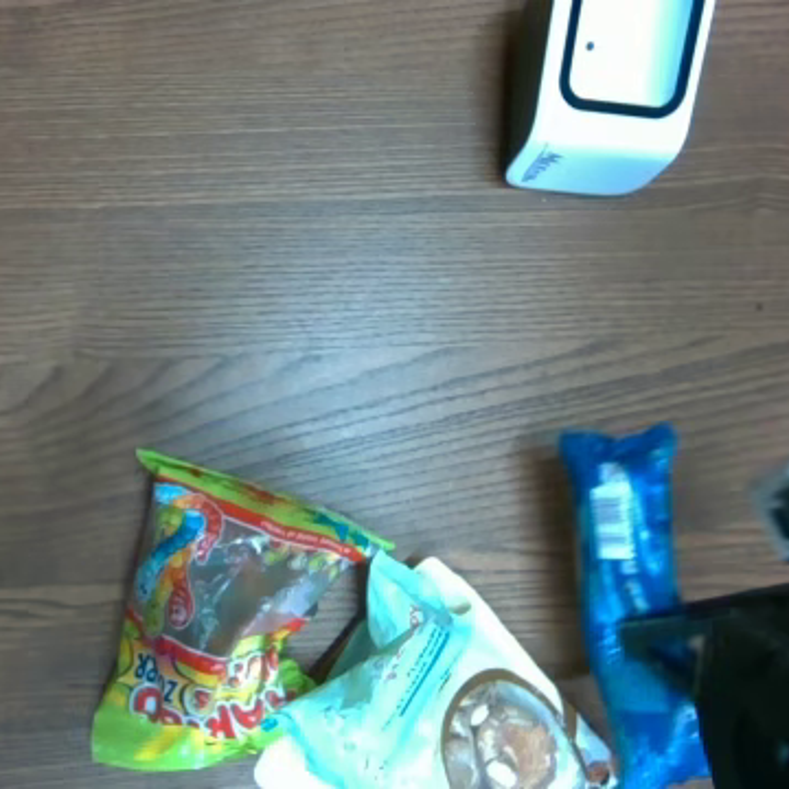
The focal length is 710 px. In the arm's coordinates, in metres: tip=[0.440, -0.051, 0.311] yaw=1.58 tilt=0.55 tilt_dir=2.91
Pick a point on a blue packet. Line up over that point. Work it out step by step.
Blue packet: at (619, 467)
Going straight down, the gripper lands at: (232, 502)
Error right in the picture ~ 0.200 m
Error up in the picture ~ 0.020 m
Picture right, in the arm's axes = (cos(yaw), sin(yaw)) = (cos(1.58), sin(1.58)) = (-0.009, 1.000)
Picture up, in the arm's axes = (-sin(yaw), cos(yaw)) = (-1.000, -0.009)
Move = error right * picture right + error up * picture up = 0.200 * (-0.009, 1.000) + 0.020 * (-1.000, -0.009) = (-0.022, 0.200) m
Target = tip + move = (0.440, -0.051) + (-0.022, 0.200) = (0.418, 0.149) m
Distance to move = sqrt((-0.022)**2 + 0.200**2) = 0.201 m
Lined up before moving (within 0.02 m)? 0.201 >= 0.02, so no
